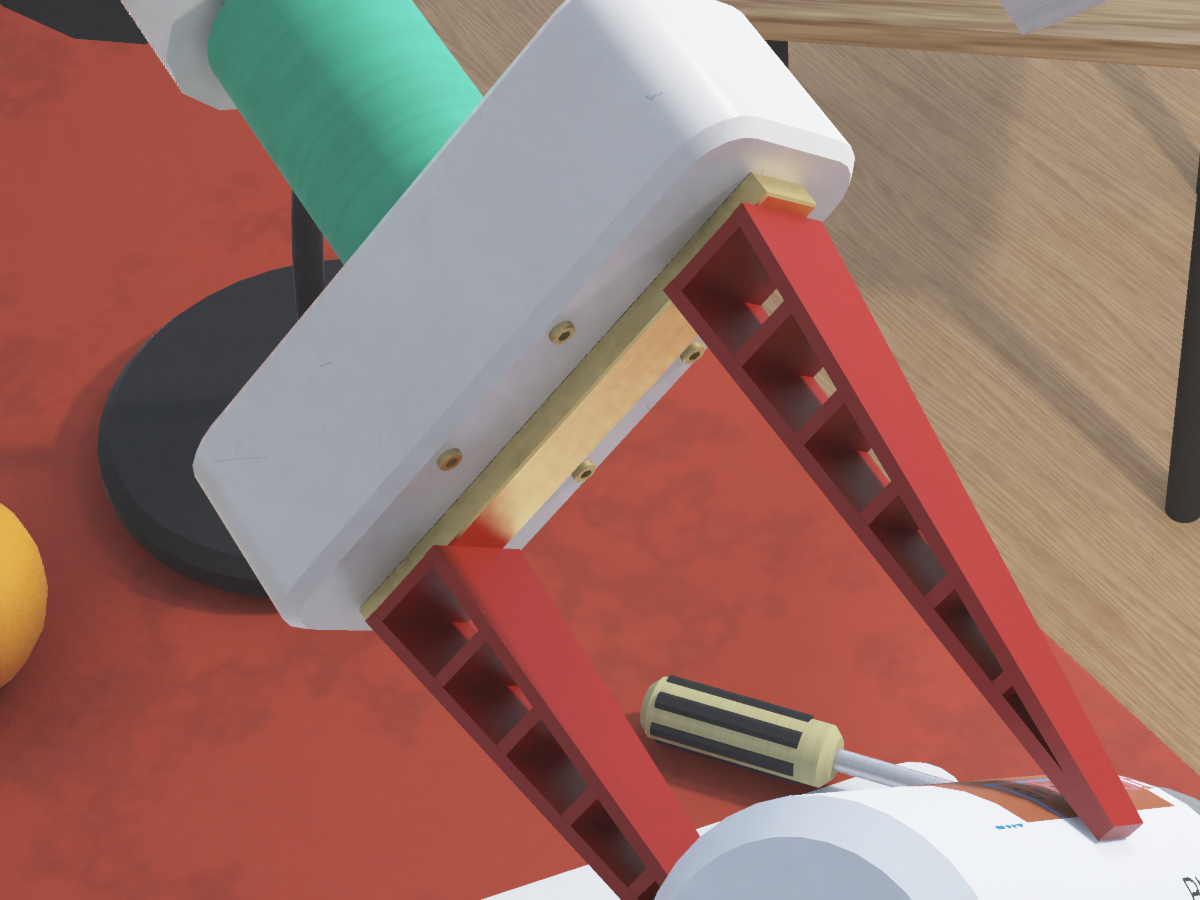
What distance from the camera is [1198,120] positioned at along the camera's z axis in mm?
2421

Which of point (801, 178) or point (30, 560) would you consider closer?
point (801, 178)

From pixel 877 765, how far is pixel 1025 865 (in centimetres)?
39.2

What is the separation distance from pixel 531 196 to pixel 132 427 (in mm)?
464

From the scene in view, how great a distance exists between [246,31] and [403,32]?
0.032m

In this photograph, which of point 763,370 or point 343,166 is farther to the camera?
point 343,166

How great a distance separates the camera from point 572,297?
0.488 m

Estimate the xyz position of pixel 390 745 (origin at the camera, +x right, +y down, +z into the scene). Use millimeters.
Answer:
(-65, 91, 847)

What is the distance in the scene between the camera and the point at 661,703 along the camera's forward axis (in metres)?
0.825

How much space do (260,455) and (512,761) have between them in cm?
7.7

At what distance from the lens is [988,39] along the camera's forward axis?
1797mm

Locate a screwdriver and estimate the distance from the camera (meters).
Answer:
[759, 736], 0.815 meters

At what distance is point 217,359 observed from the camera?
95.1cm

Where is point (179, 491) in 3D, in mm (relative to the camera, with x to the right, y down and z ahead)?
(-139, 14, 907)

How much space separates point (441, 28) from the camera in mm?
2603

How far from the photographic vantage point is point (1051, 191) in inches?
93.25

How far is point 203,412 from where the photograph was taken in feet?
3.060

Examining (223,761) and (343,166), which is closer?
(343,166)
